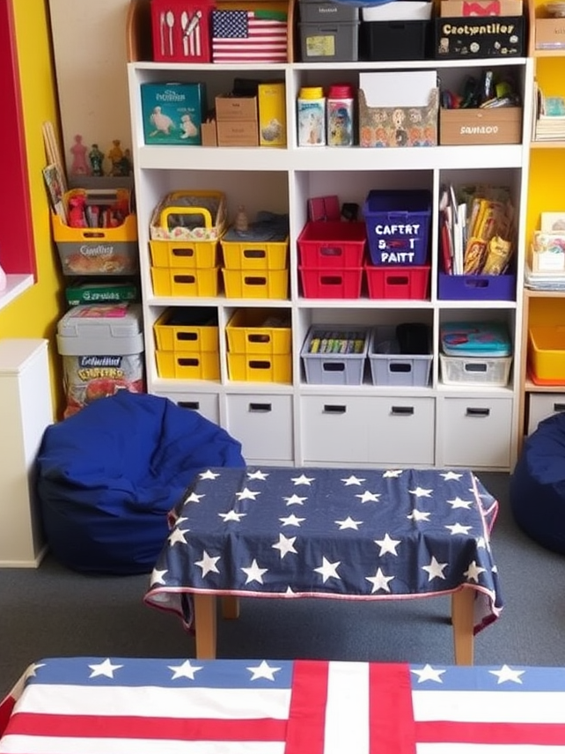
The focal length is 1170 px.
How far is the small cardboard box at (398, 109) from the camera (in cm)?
433.6
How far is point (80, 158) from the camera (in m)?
4.727
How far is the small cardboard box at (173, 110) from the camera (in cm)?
451.6
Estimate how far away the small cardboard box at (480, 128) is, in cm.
432.4
